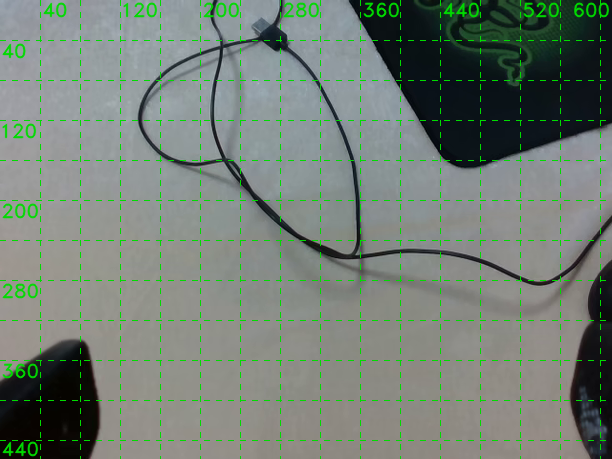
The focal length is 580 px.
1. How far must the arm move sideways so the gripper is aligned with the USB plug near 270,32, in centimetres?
Left by 3.4 cm
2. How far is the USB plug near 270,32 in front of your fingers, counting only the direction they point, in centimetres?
39.5 cm
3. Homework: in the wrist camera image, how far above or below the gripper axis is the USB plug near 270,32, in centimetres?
Up by 4.0 cm
